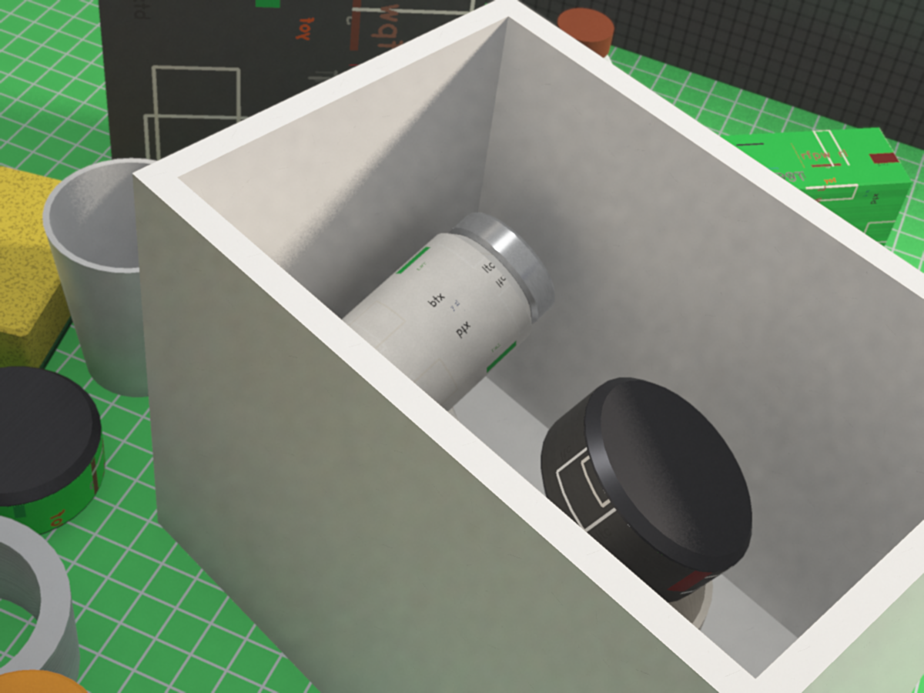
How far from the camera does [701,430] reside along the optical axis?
58.9 centimetres

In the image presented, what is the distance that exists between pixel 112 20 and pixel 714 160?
334 mm

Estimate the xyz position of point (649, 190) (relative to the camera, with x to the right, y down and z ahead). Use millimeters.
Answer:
(80, -66, 630)

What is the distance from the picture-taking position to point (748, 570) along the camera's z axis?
0.704m

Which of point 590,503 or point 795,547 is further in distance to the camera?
point 795,547

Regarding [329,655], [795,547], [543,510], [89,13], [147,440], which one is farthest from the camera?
[89,13]

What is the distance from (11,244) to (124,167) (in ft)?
0.277

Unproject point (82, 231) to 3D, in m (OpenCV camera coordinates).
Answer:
(-0.190, -0.057, 0.738)

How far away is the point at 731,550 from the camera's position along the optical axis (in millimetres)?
555

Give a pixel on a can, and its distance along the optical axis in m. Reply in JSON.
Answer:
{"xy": [650, 484], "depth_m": 0.547}

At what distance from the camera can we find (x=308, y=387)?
1.727ft

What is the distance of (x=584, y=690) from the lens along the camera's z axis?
0.483 metres

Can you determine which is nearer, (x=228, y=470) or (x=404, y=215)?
(x=228, y=470)

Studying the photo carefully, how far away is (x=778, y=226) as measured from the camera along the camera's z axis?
586 millimetres

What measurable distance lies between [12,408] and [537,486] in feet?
0.848

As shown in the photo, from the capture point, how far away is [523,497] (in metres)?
0.466

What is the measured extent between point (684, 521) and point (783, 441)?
11.4 centimetres

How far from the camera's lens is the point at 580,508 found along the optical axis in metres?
0.544
